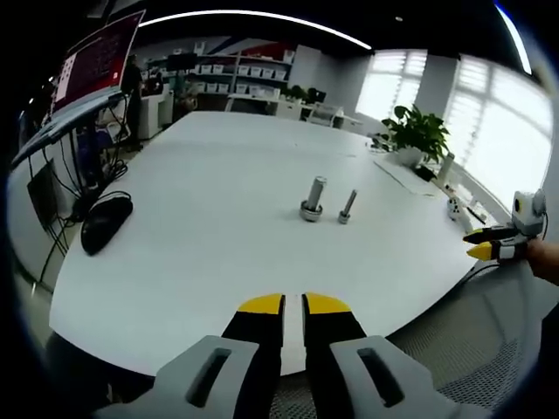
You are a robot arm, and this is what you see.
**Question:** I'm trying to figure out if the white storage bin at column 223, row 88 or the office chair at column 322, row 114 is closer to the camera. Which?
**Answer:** The office chair

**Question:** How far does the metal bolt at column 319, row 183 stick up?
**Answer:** 67 mm

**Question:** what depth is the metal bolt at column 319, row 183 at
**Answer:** 261 mm

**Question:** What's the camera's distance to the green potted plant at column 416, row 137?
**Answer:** 786 mm

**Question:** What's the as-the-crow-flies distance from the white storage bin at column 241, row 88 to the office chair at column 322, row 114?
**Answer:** 3221 mm

